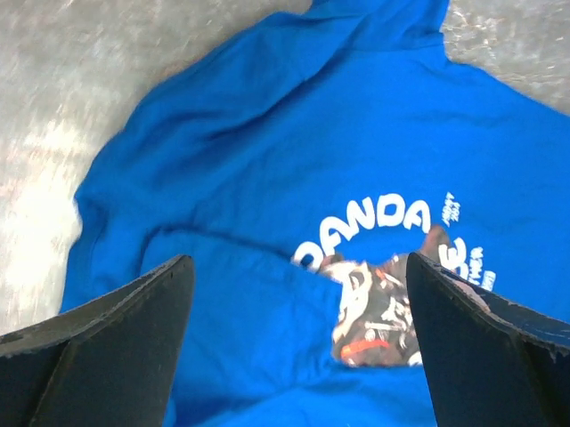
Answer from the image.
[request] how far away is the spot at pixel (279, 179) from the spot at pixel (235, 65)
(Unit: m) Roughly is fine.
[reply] 0.09
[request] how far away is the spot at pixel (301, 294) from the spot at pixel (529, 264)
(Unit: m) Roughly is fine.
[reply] 0.29
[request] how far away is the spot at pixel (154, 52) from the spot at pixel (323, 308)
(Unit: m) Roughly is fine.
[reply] 0.23
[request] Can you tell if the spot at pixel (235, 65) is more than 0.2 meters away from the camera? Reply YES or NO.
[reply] YES
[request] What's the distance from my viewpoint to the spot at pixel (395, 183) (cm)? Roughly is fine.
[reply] 33
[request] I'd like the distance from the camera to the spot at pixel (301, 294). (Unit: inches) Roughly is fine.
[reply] 12
